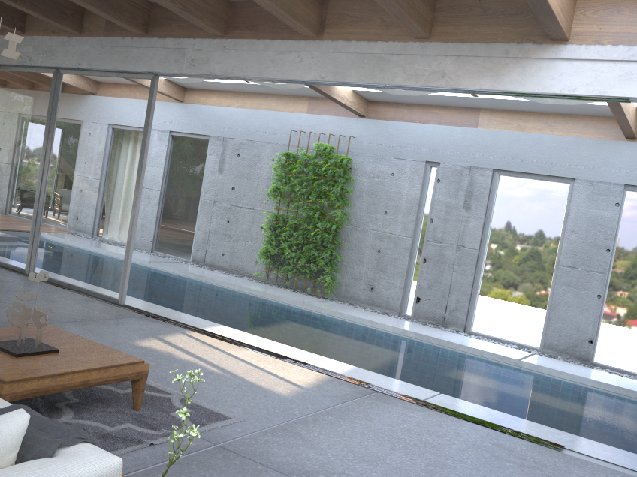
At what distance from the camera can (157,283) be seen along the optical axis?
1028 cm

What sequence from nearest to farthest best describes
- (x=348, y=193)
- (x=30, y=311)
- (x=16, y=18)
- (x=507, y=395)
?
(x=30, y=311)
(x=507, y=395)
(x=16, y=18)
(x=348, y=193)

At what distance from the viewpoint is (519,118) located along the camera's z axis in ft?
31.9

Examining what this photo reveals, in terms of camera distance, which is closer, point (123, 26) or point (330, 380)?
point (330, 380)

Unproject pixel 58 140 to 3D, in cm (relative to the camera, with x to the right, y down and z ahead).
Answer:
(-335, -126, 869)

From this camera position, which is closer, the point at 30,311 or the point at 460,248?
the point at 30,311

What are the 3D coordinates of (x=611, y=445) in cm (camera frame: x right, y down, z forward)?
(251, 178, 565)

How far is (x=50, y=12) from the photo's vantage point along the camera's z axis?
311 inches

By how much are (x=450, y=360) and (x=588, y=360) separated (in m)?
2.21

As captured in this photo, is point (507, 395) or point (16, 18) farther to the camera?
point (16, 18)

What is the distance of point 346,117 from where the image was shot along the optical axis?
11189mm

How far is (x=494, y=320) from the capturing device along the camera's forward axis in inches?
384

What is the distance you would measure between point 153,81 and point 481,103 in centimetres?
475

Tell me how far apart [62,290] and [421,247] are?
5261 mm

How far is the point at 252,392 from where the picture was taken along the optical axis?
532cm

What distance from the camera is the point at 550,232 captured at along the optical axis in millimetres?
9367

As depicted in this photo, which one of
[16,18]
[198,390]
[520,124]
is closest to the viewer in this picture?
[198,390]

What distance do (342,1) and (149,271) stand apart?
6.62 meters

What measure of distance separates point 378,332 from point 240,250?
4.00 meters

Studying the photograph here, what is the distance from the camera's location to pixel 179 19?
739cm

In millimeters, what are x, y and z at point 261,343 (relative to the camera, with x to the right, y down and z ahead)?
(-613, 1120, 7125)

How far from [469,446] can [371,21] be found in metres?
3.77

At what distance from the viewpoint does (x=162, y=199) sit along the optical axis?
44.4ft
